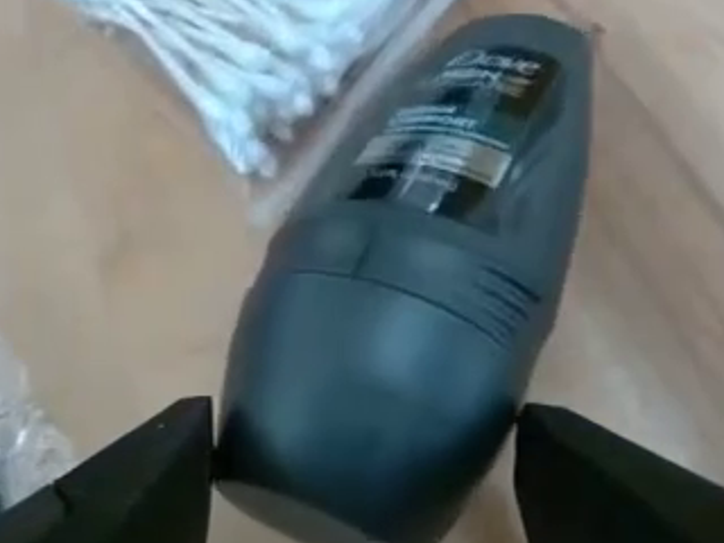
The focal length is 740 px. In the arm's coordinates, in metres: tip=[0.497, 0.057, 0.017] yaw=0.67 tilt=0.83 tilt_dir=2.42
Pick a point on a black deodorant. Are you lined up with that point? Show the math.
Black deodorant: pixel (397, 317)
Going straight down, the gripper lands at: (365, 424)
Gap right in the picture: about 0.006 m
Gap up in the picture: about 0.008 m
Picture right, in the arm's axes = (cos(yaw), sin(yaw)) = (cos(0.67), sin(0.67)) = (0.784, 0.621)
Picture up, in the arm's axes = (-sin(yaw), cos(yaw)) = (-0.621, 0.784)
Move = gap right * picture right + gap up * picture up = 0.006 * (0.784, 0.621) + 0.008 * (-0.621, 0.784) = (0.000, 0.010) m
Goal = tip + move = (0.497, 0.057) + (0.000, 0.010) = (0.497, 0.067) m
Distance to move = sqrt(0.000^2 + 0.010^2) = 0.010 m
Lined up (within 0.02 m)? 0.010 < 0.02, so yes
